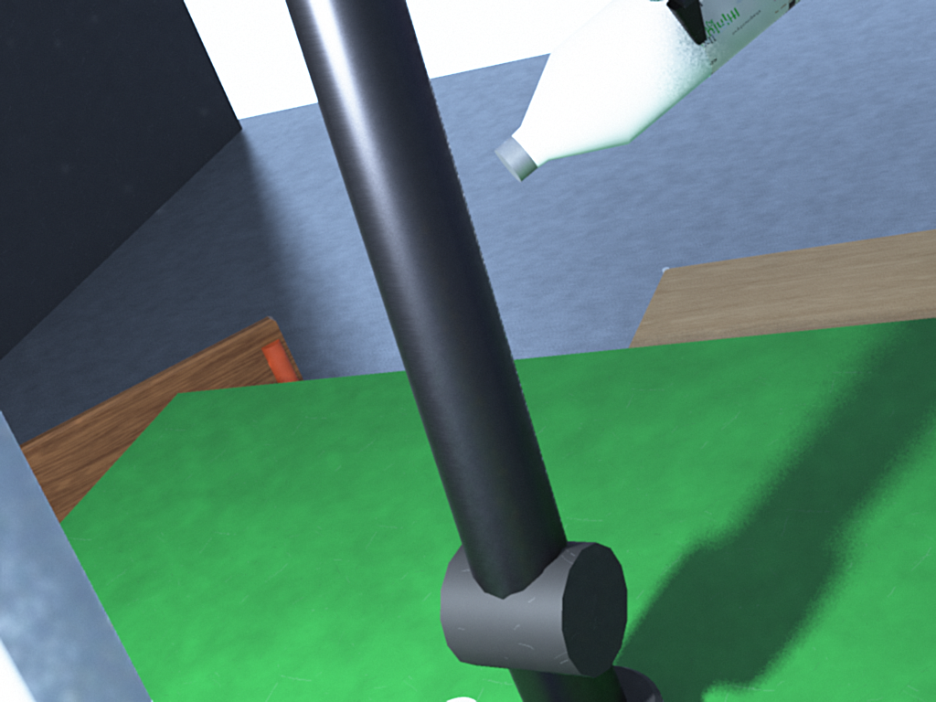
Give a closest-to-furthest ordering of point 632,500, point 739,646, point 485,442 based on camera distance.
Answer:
point 485,442 → point 739,646 → point 632,500

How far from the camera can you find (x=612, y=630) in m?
0.909

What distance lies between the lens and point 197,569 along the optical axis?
1354 millimetres

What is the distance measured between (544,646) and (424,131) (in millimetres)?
306

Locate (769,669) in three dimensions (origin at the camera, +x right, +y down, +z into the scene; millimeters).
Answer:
(198, 209, 989)

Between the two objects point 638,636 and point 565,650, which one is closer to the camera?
point 565,650

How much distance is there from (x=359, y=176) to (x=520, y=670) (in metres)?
0.321

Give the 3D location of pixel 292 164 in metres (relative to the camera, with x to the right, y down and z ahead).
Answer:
(-0.638, -0.674, 5.455)

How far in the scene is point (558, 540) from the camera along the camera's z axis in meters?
0.887

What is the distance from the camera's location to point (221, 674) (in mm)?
1202

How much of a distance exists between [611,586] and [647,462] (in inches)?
13.73

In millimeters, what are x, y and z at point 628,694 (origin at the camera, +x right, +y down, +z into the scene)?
(103, 220, 964)

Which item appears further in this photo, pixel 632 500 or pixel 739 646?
pixel 632 500

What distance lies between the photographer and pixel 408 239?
0.803 m

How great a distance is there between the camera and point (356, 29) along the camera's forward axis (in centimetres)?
76.4

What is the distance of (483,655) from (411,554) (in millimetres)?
353

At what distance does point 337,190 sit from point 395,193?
14.073ft

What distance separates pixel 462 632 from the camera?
35.58 inches

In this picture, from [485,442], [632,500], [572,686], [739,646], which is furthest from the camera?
[632,500]

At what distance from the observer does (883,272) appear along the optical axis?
6.573 feet

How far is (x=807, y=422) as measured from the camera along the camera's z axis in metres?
1.216

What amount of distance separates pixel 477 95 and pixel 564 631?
4.653 metres

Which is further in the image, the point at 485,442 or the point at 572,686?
the point at 572,686
